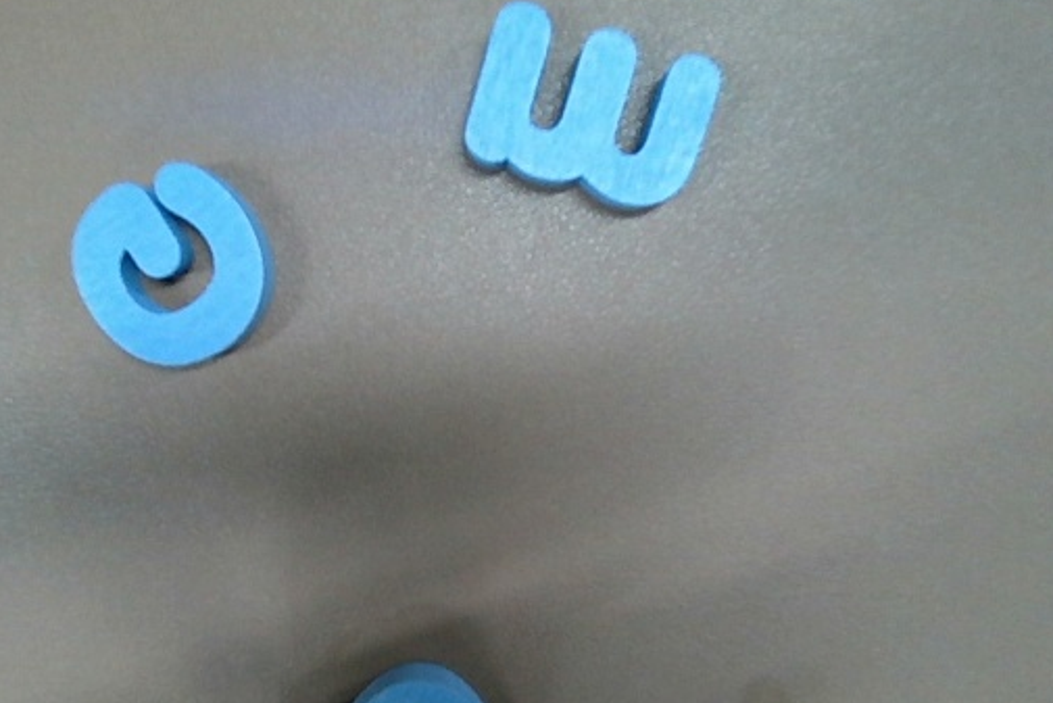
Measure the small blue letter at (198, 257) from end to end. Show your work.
Physical size ≈ 3.2 cm
Edge pixels: (86, 303), (262, 231)
Size in the image = sqrt((262 - 86)^2 + (303 - 231)^2) = 190 px
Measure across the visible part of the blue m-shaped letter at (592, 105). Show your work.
Physical size ≈ 2.3 cm
Edge pixels: (569, 182), (615, 30)
Size in the image = sqrt((615 - 569)^2 + (182 - 30)^2) = 159 px
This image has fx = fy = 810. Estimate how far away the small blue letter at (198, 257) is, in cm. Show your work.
Depth = focal length * physical size / size in the image = 810 * 3.2 / 190 = 13.6 cm
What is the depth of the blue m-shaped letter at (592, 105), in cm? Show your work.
Depth = focal length * physical size / size in the image = 810 * 2.3 / 159 = 11.7 cm
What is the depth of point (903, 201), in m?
0.130
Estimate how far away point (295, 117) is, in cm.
13.0
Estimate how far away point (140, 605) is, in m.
0.148
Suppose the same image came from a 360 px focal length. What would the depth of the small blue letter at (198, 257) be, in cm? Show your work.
Depth = focal length * physical size / size in the image = 360 * 3.2 / 190 = 6.1 cm
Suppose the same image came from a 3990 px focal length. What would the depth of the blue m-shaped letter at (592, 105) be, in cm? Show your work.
Depth = focal length * physical size / size in the image = 3990 * 2.3 / 159 = 57.7 cm
